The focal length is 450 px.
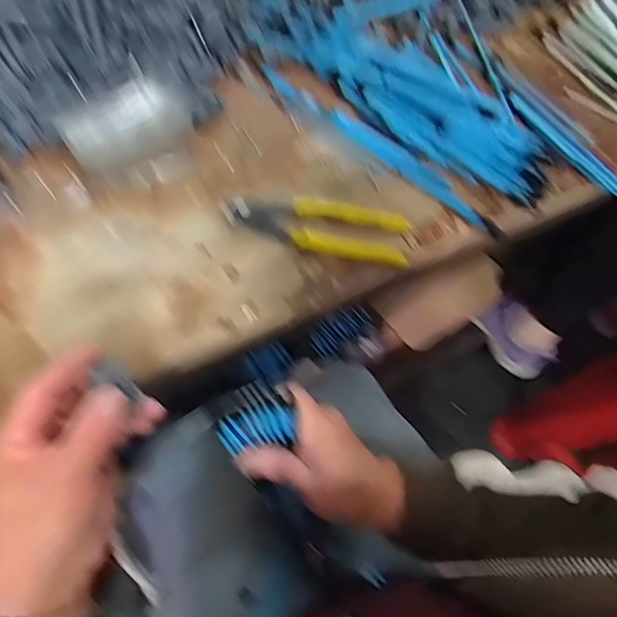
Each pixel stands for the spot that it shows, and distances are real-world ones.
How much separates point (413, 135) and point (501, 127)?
0.273ft

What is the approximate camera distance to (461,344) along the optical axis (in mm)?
1109

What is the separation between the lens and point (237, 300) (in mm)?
375

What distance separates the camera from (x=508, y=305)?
1027 mm

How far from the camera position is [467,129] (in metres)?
0.441

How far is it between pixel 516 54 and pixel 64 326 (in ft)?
1.964

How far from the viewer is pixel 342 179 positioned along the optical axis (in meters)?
0.446

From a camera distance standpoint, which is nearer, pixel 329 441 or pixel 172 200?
pixel 329 441

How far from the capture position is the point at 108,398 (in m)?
0.236

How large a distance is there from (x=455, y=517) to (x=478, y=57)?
504mm

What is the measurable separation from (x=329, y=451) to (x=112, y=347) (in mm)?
189

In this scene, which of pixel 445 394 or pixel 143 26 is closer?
pixel 143 26

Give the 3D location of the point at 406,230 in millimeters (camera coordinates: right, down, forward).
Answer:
(91, -72, 420)

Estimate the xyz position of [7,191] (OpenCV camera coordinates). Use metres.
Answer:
(-0.281, -0.110, 0.408)

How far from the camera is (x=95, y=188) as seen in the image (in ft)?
1.362

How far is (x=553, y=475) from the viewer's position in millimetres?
344

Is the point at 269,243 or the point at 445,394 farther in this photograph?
the point at 445,394

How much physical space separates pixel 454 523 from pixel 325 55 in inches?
18.88

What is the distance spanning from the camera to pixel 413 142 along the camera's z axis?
0.460 meters

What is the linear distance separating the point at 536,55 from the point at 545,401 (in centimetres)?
73.1

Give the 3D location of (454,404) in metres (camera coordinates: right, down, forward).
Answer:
(0.375, 0.248, 1.162)

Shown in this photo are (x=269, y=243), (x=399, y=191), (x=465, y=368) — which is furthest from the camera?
(x=465, y=368)

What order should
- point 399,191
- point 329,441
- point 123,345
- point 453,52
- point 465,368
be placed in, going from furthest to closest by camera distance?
point 465,368, point 453,52, point 399,191, point 123,345, point 329,441
